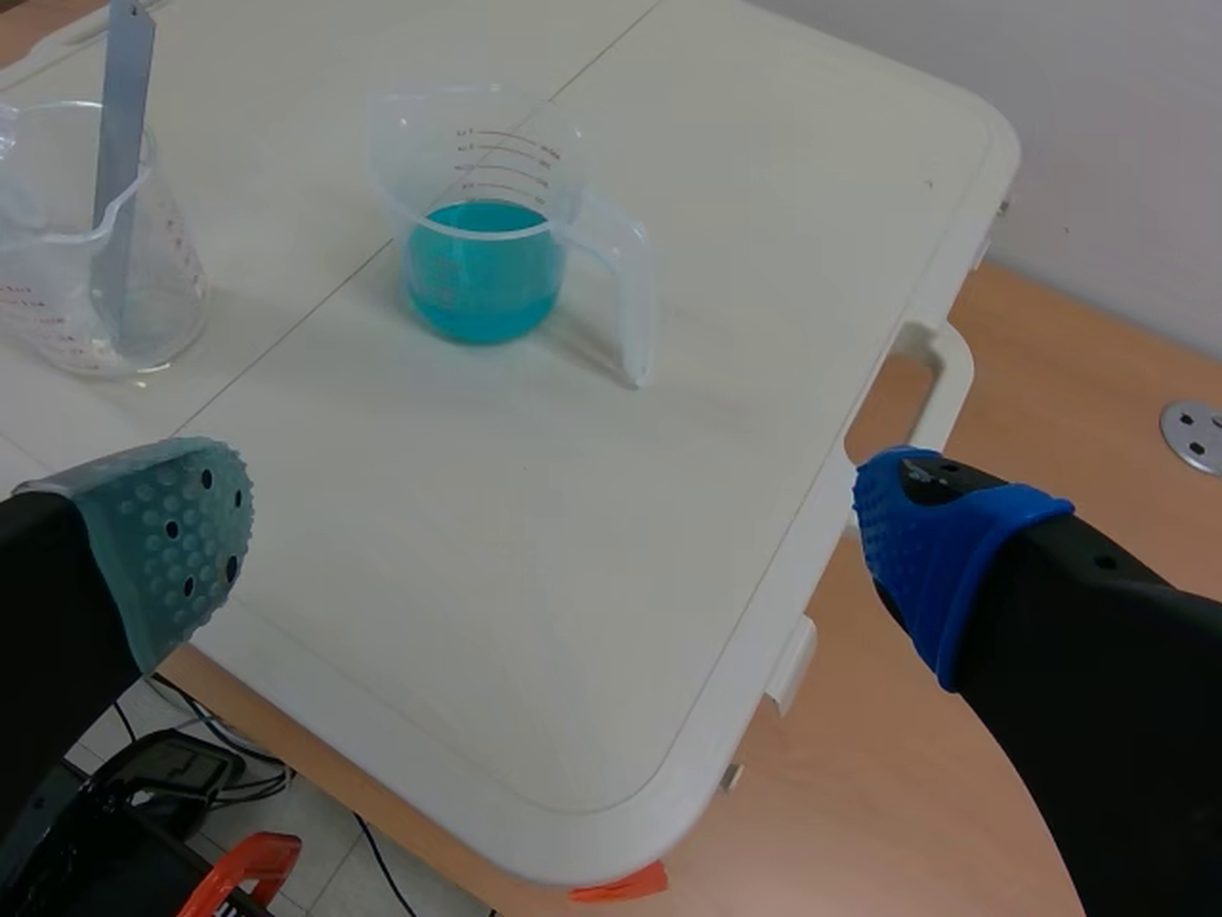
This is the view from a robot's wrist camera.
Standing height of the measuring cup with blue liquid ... 85mm
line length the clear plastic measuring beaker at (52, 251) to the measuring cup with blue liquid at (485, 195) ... 183mm
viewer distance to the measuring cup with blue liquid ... 373mm
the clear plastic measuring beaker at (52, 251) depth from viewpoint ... 286mm
